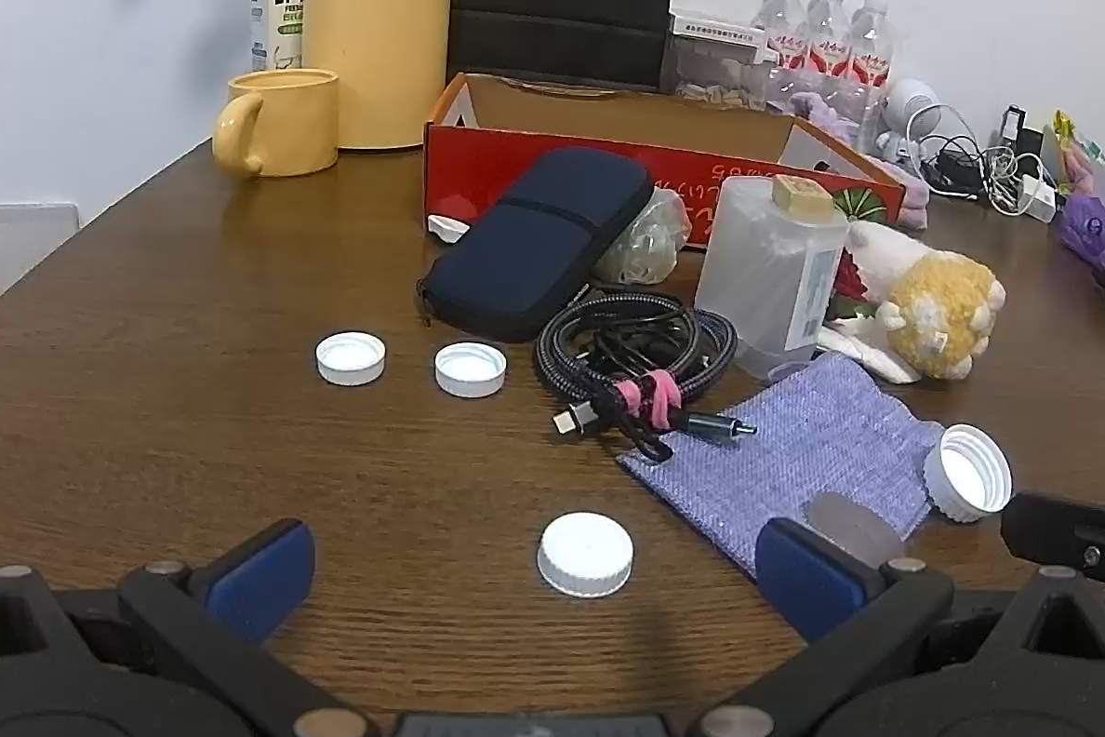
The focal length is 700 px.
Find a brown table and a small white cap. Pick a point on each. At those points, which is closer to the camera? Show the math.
Brown table: at (123, 440), depth ≈ 24.0 cm
Small white cap: at (585, 554), depth ≈ 20.8 cm
Comparison: 20.8 < 24.0
Answer: small white cap
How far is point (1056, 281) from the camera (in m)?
0.541
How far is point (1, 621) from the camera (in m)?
0.070
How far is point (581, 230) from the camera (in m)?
0.345
